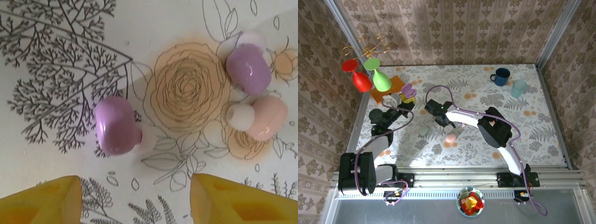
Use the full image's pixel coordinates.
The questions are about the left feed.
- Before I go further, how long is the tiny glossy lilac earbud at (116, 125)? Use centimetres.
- ~2.1 centimetres
